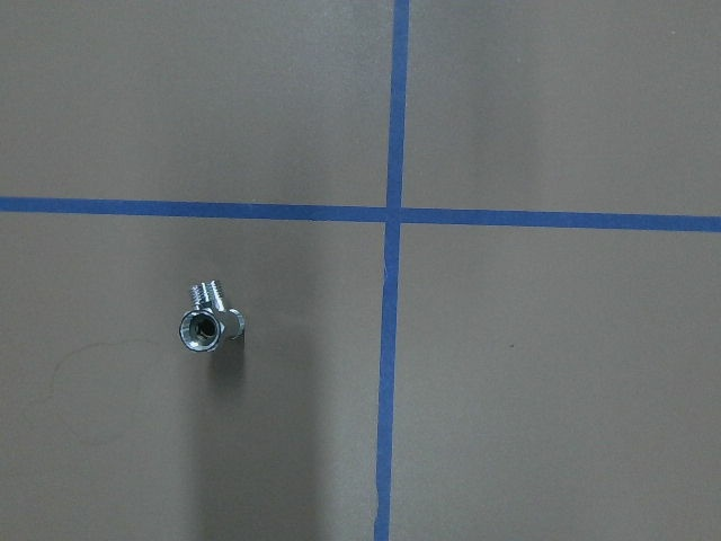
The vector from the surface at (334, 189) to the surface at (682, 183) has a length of twenty-three centimetres.
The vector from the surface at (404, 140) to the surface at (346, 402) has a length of eighteen centimetres.
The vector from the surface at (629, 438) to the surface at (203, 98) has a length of thirty-six centimetres.
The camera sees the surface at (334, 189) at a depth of thirty-four centimetres.
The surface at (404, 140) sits thirty-four centimetres from the camera.
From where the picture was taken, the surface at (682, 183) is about thirty-three centimetres away.
